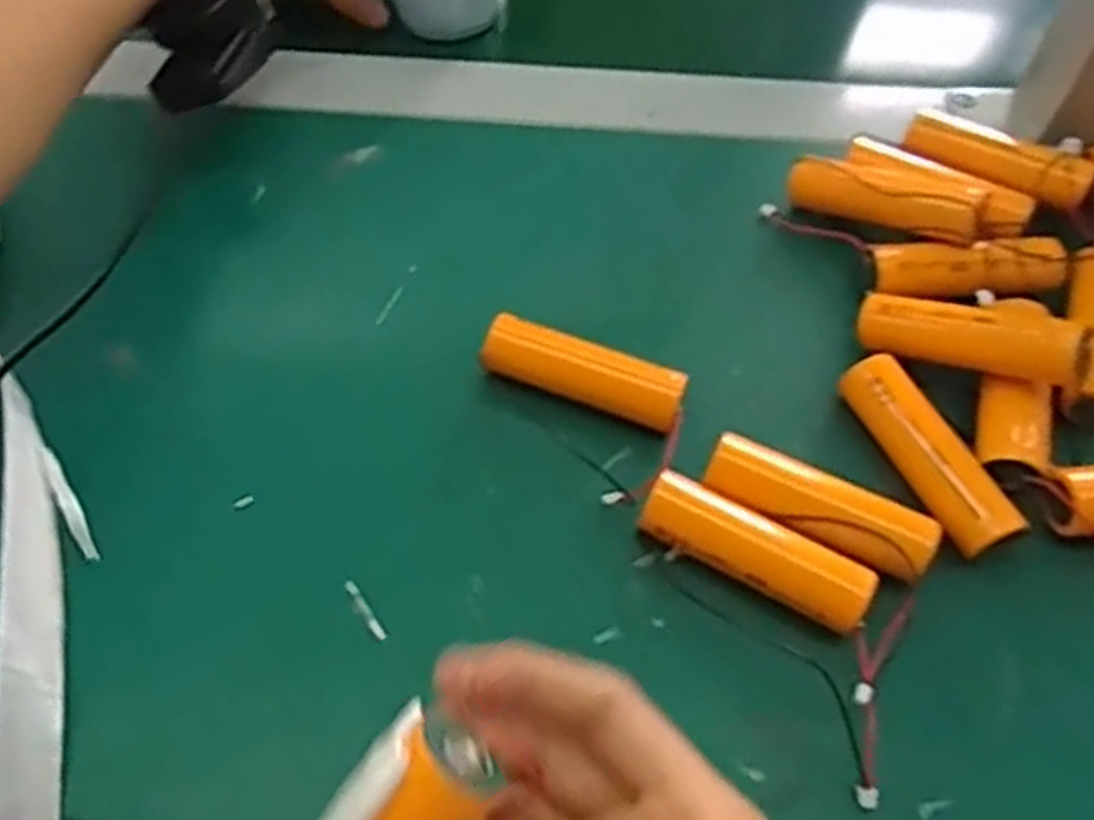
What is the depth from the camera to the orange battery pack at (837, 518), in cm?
34.6
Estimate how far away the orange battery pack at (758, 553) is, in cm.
33.8
